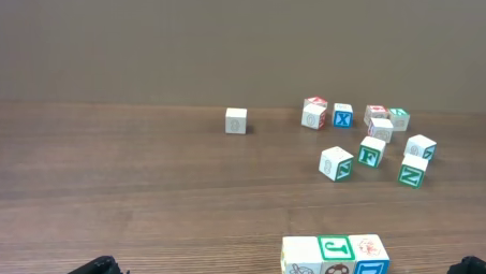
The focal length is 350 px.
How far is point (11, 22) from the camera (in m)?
0.52
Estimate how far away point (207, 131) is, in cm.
54.0
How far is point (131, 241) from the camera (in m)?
0.33
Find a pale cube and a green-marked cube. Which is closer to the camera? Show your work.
Pale cube: pixel (302, 256), depth ≈ 29.9 cm
Green-marked cube: pixel (413, 168), depth ≈ 44.8 cm
Comparison: 29.9 < 44.8
Closer: pale cube
